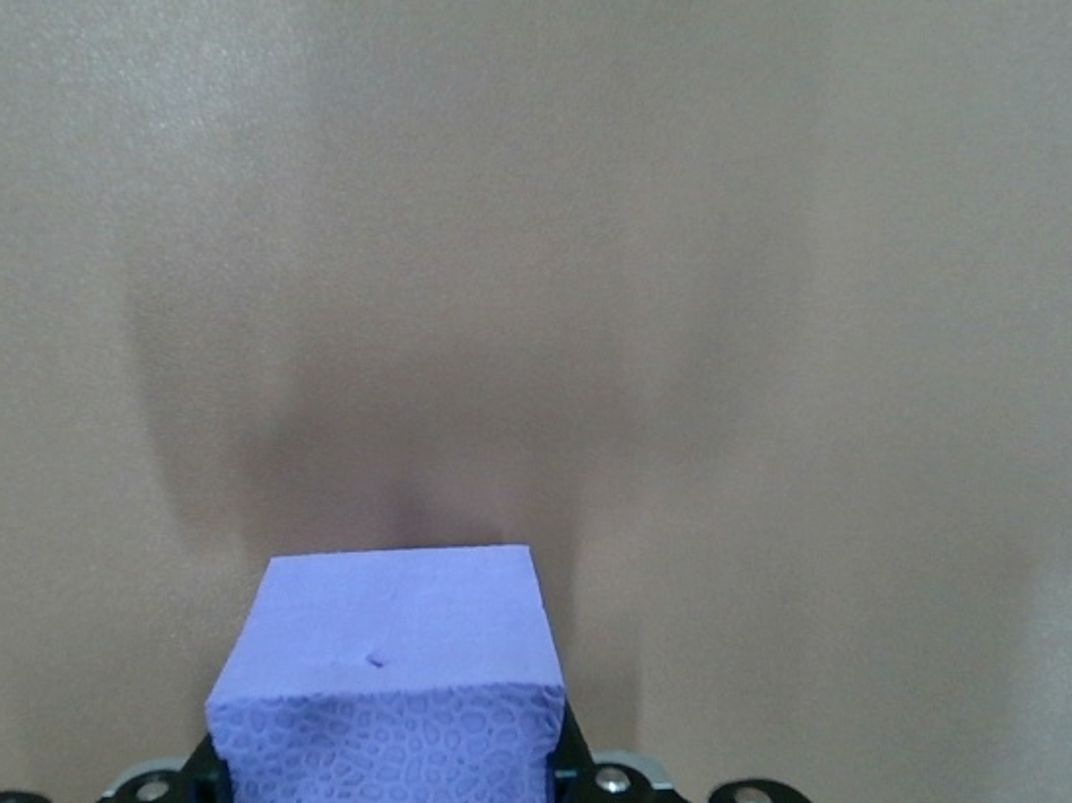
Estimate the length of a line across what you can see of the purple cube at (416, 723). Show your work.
Actual size ~ 5.5 cm
Edge pixels: (208, 723), (561, 723)
Size in pixels = 561 - 208 = 353 px
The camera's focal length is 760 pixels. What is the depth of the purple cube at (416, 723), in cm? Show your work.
Distance = focal length * actual size / size in pixels = 760 * 5.5 / 353 = 11.8 cm
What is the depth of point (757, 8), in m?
0.154
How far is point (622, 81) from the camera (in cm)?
15.5
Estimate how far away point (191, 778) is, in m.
0.118
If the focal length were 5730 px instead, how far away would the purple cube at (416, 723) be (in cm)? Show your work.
Distance = focal length * actual size / size in pixels = 5730 * 5.5 / 353 = 89.3 cm
